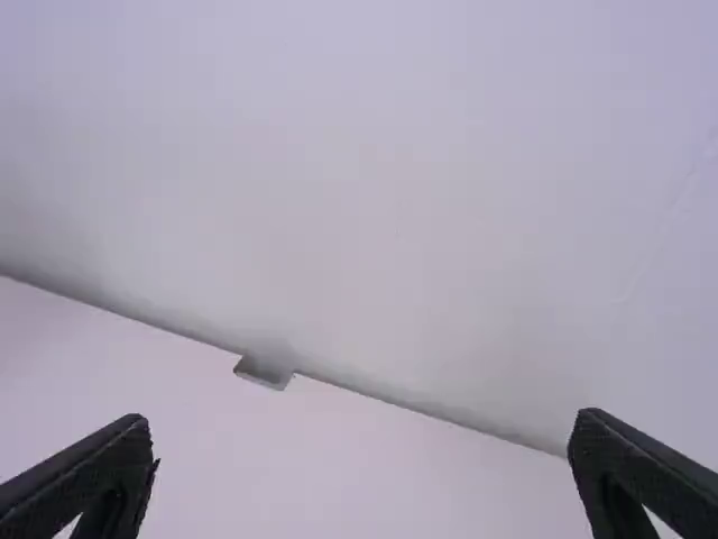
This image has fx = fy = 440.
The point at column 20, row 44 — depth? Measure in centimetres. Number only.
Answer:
42.8
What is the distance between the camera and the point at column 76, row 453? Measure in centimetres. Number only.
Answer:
7.4
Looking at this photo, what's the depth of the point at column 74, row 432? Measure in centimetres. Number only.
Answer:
41.7
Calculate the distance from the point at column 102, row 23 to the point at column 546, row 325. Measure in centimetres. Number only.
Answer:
49.4
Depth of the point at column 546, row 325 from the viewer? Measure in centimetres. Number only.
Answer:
41.8
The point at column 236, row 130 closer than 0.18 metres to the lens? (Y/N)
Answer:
N
